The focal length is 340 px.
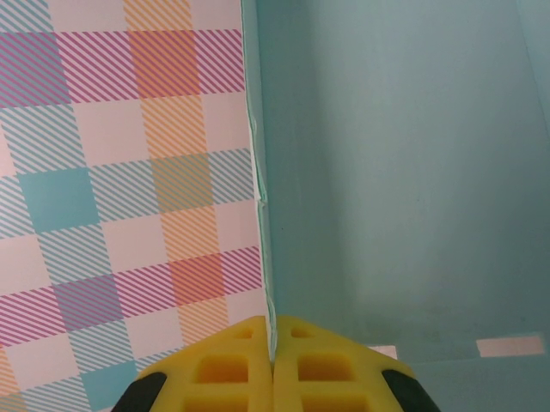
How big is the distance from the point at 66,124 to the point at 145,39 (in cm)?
15.9

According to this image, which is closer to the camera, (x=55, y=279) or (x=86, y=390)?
(x=55, y=279)

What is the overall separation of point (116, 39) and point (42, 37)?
0.09m

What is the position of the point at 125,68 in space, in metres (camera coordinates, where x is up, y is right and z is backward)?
(0.193, -0.200, -0.464)

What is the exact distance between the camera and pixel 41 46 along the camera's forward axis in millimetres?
428

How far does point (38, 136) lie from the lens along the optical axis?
1.493 ft

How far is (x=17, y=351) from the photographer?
1.746 ft

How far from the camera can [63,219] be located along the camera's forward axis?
0.49 metres

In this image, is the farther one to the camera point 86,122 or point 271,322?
point 86,122

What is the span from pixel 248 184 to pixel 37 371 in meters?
0.47

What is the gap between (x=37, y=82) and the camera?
1.435ft

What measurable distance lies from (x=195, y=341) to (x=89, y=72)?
47.7cm

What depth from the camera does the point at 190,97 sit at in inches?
19.67

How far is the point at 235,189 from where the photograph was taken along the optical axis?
0.56 m

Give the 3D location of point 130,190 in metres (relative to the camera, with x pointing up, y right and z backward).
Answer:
(0.025, -0.213, -0.512)

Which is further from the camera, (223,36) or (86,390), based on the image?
(86,390)

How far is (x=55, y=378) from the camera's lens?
564 millimetres
